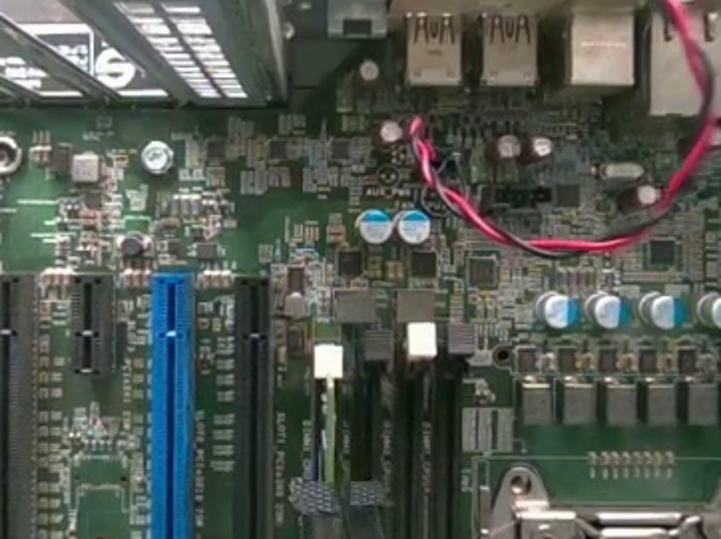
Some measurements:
> Compute the depth of the spot at pixel 184,500 in camera coordinates.
A) 20 cm
B) 37 cm
C) 10 cm
A
> Estimate depth: the spot at pixel 118,235.
A) 20 cm
B) 31 cm
A
> depth from camera for the spot at pixel 130,456
A) 32 cm
B) 20 cm
B
> does the spot at pixel 708,223 exceed 30 cm in distance from the camera
A) No
B) Yes
A
> Using depth, how far is the spot at pixel 708,223 from the spot at pixel 154,88?
A) 15 cm
B) 3 cm
C) 7 cm
D) 2 cm
A
> So how far away from us is the spot at pixel 154,88 in this picture?
A) 29 cm
B) 19 cm
C) 12 cm
B
> Say the depth of the spot at pixel 598,297.
A) 90 cm
B) 20 cm
C) 43 cm
D) 191 cm
B
> What depth would a depth sensor at the camera report for the spot at pixel 200,482?
A) 20 cm
B) 9 cm
A
